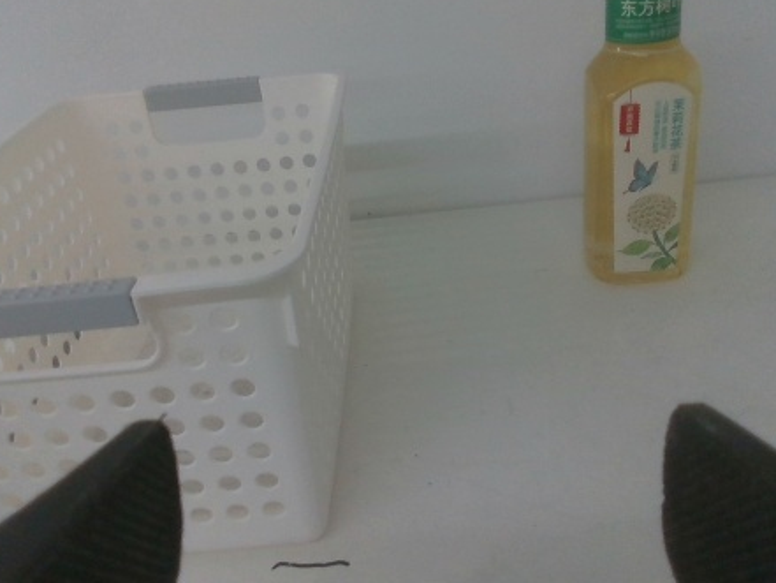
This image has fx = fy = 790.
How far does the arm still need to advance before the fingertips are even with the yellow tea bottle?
341 mm

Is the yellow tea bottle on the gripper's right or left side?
Right

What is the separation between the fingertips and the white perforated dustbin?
194 mm

